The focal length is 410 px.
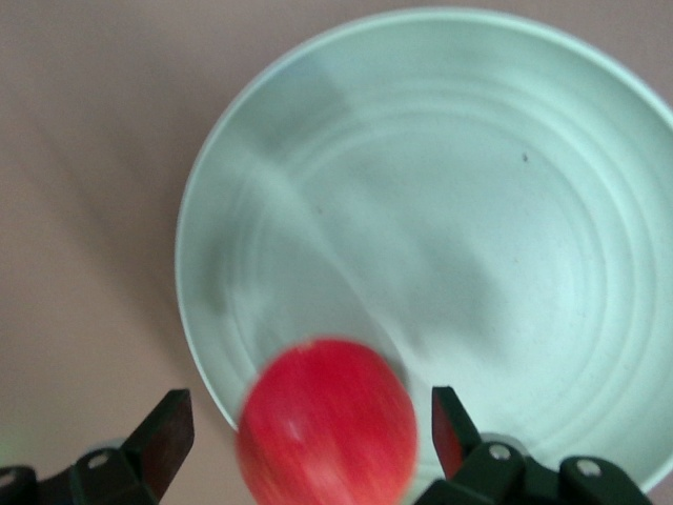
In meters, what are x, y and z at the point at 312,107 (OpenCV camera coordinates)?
(-0.011, -0.064, 0.178)

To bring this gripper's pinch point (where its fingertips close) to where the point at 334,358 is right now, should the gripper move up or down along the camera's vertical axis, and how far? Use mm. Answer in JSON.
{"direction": "up", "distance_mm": 22}

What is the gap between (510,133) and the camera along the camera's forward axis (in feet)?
0.517

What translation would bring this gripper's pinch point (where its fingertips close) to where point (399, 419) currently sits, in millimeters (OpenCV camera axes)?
(32, -1, -20)

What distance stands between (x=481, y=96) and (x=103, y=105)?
207 mm

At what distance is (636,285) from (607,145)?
53mm

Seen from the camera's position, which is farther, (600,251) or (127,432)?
(127,432)

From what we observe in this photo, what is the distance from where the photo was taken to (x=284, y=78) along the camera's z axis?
172mm

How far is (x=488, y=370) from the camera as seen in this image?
0.584 ft

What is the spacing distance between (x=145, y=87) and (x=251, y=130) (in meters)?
0.083

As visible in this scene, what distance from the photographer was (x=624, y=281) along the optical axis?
0.152 m

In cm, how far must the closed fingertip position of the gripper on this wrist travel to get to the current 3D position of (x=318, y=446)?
3.0

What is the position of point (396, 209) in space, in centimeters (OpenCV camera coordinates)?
(2.6, -2.0, 18.0)

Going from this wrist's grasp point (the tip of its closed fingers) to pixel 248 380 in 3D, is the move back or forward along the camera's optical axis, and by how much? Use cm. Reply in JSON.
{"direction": "forward", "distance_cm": 4.8}

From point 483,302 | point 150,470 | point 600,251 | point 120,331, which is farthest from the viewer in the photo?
point 120,331

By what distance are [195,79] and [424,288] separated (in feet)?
0.515

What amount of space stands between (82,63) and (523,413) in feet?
0.970

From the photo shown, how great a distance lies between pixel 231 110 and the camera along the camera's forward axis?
17.7cm

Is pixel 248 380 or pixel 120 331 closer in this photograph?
pixel 248 380

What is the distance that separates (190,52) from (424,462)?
233 mm

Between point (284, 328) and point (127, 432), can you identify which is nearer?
point (284, 328)

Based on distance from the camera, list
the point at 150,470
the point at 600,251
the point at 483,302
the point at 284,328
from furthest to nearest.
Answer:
the point at 284,328
the point at 483,302
the point at 600,251
the point at 150,470

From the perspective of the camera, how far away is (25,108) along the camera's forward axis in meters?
0.253

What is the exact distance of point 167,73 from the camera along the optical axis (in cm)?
21.4

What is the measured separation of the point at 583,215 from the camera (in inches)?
6.07

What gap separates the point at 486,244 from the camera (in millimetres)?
170

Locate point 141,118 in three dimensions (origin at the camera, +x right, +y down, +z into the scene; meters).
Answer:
(-0.110, -0.076, 0.225)
